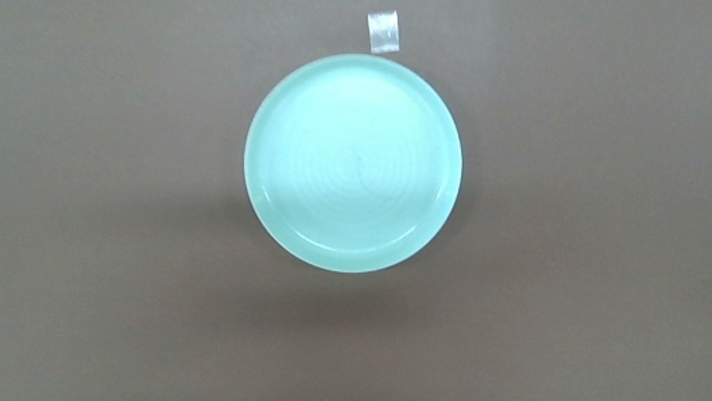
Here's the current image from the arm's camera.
In the image, to move the small tape square to the pale green plate at column 354, row 154, is the direction down or up? -> down
Is the pale green plate at column 354, row 154 too wide to grasp if the fingers open to 0.1 m? -> yes
